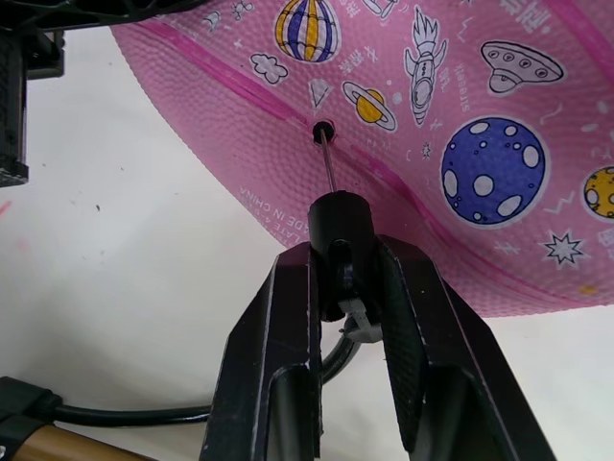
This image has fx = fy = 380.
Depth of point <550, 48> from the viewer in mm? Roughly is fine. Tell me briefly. The camera is separated from point <550, 48> by 71 mm.
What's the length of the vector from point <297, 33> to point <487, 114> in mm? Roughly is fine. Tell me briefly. The 3D distance between point <297, 33> and point <487, 114> comes to 57 mm.
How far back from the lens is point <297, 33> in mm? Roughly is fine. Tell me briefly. Seen from the camera, point <297, 33> lies at a depth of 106 mm.
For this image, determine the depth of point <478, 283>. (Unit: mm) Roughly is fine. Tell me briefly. Point <478, 283> lies at roughly 93 mm from the camera.
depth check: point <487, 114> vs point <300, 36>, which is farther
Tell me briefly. When point <487, 114> and point <300, 36> are compared by camera distance, the farther is point <300, 36>.
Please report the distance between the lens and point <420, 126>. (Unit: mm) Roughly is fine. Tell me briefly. Seen from the camera, point <420, 126> lies at a depth of 99 mm.
